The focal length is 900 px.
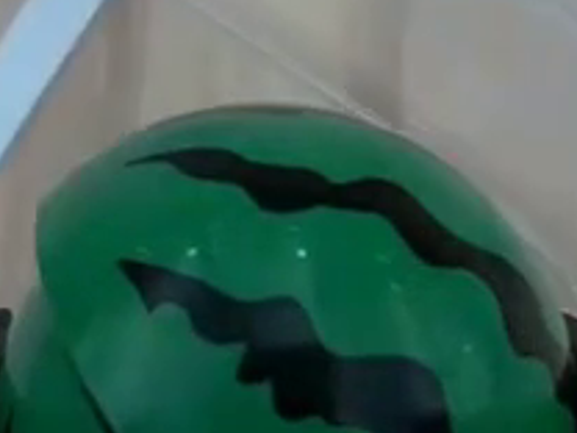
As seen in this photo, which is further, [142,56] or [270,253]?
[142,56]

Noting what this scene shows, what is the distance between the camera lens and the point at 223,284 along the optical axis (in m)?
0.07

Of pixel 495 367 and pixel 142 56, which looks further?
pixel 142 56

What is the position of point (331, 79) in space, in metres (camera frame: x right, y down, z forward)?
(0.007, -0.024, 0.160)

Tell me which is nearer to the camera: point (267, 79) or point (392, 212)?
point (392, 212)

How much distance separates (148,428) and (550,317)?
1.55 inches

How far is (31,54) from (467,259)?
0.346 ft

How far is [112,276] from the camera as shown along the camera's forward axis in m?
0.08

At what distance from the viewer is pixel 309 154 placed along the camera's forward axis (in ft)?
0.27

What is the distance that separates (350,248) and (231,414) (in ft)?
0.06

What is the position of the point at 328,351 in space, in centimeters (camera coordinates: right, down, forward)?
(0.3, 1.1, 7.2)

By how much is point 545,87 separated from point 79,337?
111mm

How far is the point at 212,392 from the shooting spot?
0.232ft

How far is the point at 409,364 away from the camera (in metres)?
0.07

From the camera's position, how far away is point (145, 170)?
82 millimetres

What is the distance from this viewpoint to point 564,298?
0.16 m

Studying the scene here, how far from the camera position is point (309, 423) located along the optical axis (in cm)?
7.1

